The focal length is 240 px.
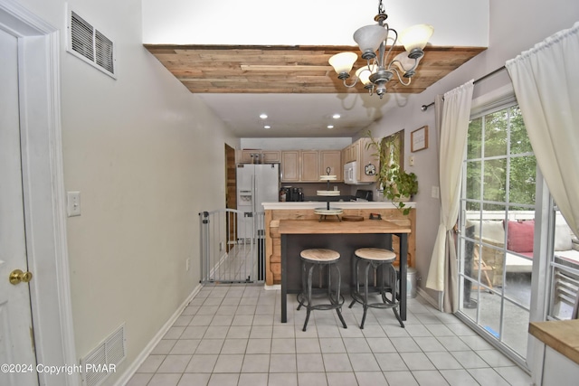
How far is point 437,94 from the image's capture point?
2.45 m

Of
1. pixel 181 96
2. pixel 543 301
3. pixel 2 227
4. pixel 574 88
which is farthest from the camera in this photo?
pixel 181 96

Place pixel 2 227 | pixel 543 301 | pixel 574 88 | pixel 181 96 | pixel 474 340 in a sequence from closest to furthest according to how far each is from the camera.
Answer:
pixel 2 227 < pixel 574 88 < pixel 543 301 < pixel 474 340 < pixel 181 96

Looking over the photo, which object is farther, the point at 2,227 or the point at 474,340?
the point at 474,340

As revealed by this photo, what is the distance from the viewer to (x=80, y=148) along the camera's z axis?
1.25 m

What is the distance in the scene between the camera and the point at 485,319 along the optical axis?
2061 mm

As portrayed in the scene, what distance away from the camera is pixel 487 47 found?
182cm

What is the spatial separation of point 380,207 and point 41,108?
3.04 meters

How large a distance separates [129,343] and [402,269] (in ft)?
7.42

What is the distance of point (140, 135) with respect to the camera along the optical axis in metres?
1.76

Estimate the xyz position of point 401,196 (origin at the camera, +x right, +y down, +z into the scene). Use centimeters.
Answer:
(142, 5, 300)

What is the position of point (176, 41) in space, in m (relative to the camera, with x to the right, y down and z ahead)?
(-0.85, -1.15, 1.79)

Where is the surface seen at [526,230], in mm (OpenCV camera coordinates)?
(1648, 265, 1645)

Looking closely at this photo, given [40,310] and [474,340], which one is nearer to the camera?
[40,310]

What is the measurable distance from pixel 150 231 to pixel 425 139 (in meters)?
2.87

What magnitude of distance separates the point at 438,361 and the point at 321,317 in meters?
0.98

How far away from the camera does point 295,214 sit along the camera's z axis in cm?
298

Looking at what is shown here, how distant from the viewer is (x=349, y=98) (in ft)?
9.98

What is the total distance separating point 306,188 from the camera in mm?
5953

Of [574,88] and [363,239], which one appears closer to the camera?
[574,88]

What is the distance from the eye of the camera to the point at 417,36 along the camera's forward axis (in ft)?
4.15

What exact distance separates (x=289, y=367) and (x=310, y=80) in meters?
2.53

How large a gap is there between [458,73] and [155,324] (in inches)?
136
